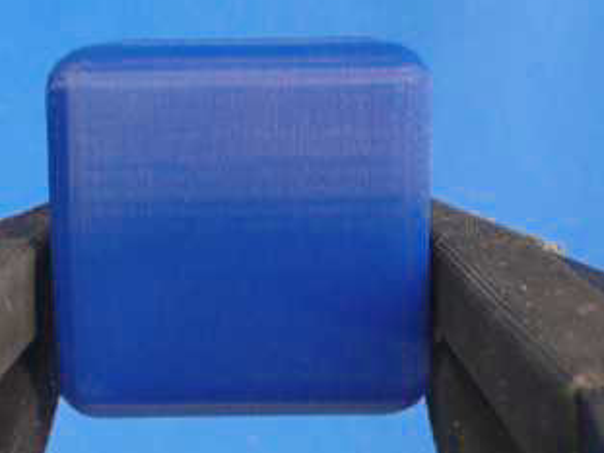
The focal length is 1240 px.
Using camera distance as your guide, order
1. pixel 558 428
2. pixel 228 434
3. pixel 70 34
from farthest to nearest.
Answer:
pixel 228 434
pixel 70 34
pixel 558 428

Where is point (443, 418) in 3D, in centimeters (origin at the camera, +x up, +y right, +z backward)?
(-2.2, 1.6, -14.2)

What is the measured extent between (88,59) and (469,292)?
4.7 cm

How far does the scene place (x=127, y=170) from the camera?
0.130 meters

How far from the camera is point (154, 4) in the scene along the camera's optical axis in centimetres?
29.8

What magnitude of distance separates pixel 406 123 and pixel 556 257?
21 mm

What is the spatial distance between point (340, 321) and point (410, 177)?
0.017m

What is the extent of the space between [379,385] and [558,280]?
2.5 cm

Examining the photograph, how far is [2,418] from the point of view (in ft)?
0.443

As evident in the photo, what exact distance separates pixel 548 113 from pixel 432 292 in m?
0.181

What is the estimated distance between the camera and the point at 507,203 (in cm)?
32.0

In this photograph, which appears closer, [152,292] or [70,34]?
[152,292]

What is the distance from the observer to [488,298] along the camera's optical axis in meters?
0.120

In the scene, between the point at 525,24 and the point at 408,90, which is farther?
the point at 525,24

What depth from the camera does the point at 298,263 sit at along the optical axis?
133 millimetres

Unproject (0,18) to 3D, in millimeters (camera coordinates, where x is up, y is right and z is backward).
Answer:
(51, -73, -296)

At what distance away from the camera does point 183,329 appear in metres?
0.133

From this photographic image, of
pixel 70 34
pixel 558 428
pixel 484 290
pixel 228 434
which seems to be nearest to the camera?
pixel 558 428

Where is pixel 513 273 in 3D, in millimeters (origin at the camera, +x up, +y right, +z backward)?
(-5, 21, -124)

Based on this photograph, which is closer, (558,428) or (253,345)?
(558,428)

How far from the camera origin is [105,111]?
5.09 inches

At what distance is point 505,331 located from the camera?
0.374 feet

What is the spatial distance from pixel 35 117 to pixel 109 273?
7.16 inches
